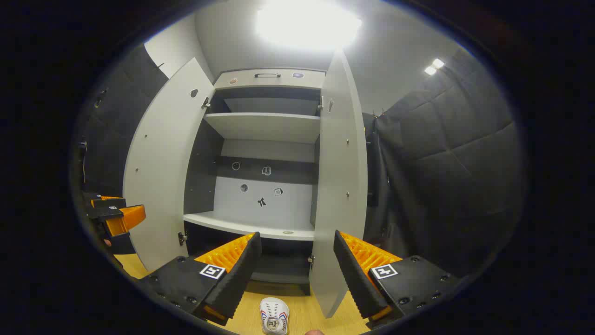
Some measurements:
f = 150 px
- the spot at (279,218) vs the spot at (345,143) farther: the spot at (279,218)
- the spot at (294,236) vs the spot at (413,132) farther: the spot at (413,132)
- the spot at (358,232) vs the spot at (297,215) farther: the spot at (297,215)
